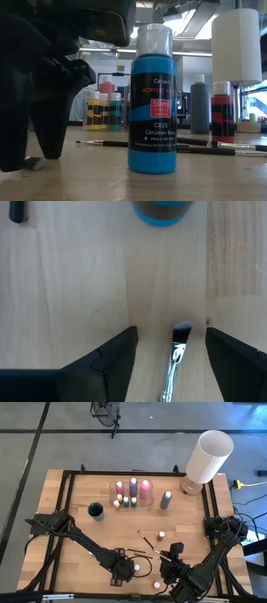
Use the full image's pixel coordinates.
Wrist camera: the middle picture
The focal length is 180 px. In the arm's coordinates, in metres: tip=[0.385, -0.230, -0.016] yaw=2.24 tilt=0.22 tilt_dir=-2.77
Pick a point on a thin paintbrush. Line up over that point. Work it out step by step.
Thin paintbrush: at (179, 338)
Where the gripper would land: (170, 334)
Offset right in the picture ≈ 0.003 m
Offset up in the picture ≈ 0.003 m
Picture right, in the arm's axes = (cos(yaw), sin(yaw)) = (cos(2.24), sin(2.24)) = (-0.620, 0.784)
Picture up, in the arm's axes = (-sin(yaw), cos(yaw)) = (-0.784, -0.620)
Move = offset right * picture right + offset up * picture up = 0.003 * (-0.620, 0.784) + 0.003 * (-0.784, -0.620) = (-0.004, 0.000) m
Goal = tip + move = (0.385, -0.230) + (-0.004, 0.000) = (0.381, -0.230) m
Length of the move = sqrt((-0.004)^2 + 0.000^2) = 0.004 m
Lined up before the move (within 0.02 m)? 0.004 < 0.02, so yes
